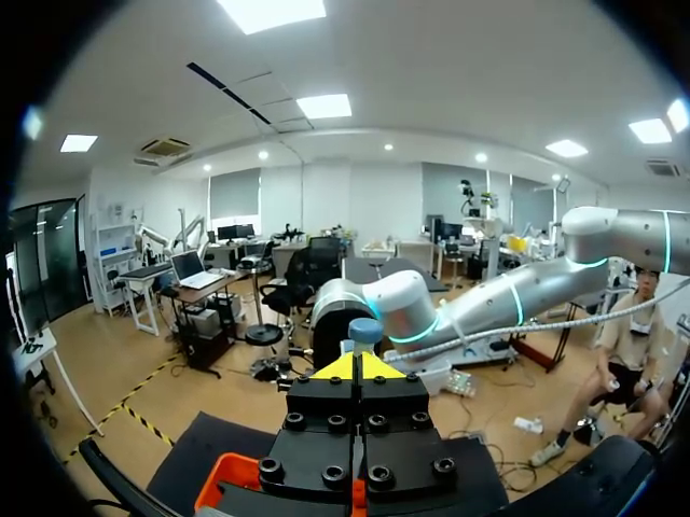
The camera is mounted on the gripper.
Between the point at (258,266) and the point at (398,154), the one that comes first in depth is the point at (258,266).
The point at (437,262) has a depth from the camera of sixteen feet.
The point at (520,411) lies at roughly three feet from the camera.
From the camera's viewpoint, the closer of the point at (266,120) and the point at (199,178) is the point at (266,120).
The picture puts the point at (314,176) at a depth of fifteen feet.
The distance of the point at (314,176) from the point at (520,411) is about seventeen feet.
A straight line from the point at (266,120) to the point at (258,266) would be seven feet long.
